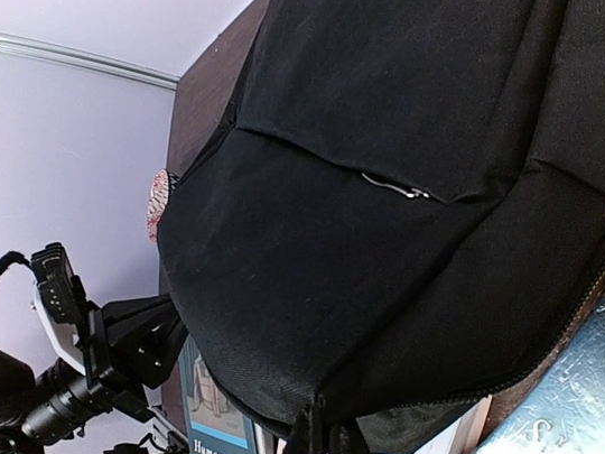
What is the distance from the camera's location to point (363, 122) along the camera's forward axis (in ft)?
0.721

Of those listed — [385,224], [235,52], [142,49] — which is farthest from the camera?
[142,49]

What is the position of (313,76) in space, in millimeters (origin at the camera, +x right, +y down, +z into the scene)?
(7, -107, 258)

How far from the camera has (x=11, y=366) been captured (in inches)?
8.51

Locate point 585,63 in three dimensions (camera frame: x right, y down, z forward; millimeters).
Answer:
(127, -74, 126)

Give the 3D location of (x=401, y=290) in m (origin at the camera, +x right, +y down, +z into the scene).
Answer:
(0.042, 0.027, 0.157)

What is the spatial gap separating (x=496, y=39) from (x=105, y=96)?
800mm

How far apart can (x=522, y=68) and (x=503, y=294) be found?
0.348ft

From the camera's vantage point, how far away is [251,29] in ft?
1.712

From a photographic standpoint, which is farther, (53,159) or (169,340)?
(53,159)

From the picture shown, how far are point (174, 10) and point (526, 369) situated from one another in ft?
2.356

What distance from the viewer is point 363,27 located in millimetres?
228

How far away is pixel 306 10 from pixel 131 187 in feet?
1.970

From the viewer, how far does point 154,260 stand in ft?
2.442

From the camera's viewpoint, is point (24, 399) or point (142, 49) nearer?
point (24, 399)

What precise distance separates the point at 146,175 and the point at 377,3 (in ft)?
2.191

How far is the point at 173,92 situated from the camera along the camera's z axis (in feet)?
2.734

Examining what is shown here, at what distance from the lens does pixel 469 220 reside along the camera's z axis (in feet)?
0.533

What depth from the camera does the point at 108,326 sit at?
26.4 centimetres

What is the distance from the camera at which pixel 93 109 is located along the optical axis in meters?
0.706

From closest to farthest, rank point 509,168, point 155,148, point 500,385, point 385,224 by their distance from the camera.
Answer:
point 500,385 < point 509,168 < point 385,224 < point 155,148

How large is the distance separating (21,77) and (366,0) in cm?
75.6

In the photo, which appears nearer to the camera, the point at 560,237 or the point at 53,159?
the point at 560,237
